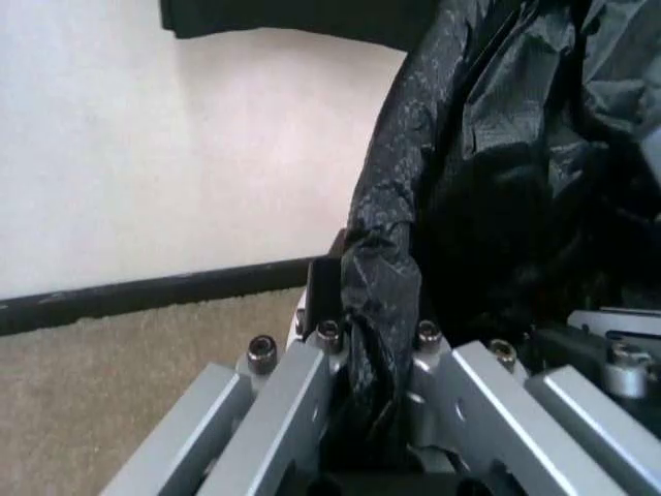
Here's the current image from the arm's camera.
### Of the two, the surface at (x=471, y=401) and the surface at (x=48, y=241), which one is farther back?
The surface at (x=48, y=241).

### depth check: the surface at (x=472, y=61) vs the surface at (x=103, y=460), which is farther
The surface at (x=103, y=460).

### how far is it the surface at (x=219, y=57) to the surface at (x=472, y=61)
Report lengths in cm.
30.8 cm.

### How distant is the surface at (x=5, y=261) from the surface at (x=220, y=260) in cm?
25.9 cm.

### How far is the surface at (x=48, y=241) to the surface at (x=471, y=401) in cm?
50.9 cm.

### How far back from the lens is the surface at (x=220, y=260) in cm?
52.9 cm.

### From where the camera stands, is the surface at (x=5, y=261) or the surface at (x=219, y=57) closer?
The surface at (x=219, y=57).

